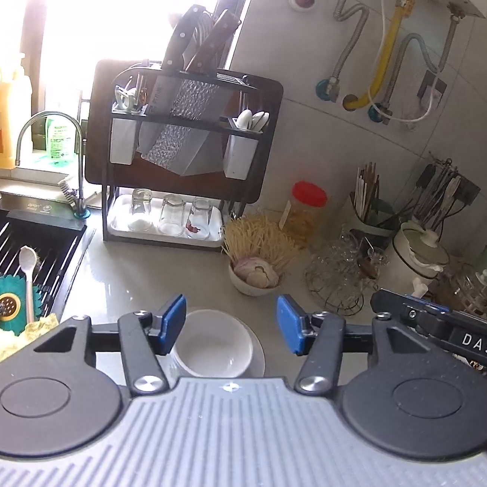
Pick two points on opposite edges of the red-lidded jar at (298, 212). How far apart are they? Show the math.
Physical span ≈ 9.8 cm
Edges: (285, 207), (320, 220)
Apparent span = √((320 - 285)² + (220 - 207)²) = 37 px
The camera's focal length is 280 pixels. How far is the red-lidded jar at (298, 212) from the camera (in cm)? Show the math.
Depth = focal length × physical span / apparent span = 280 × 9.8 / 37 = 74.2 cm
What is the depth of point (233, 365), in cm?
42.8
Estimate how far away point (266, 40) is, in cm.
49.7
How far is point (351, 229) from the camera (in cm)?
66.3
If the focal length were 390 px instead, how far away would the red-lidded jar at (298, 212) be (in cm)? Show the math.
Depth = focal length × physical span / apparent span = 390 × 9.8 / 37 = 103.3 cm
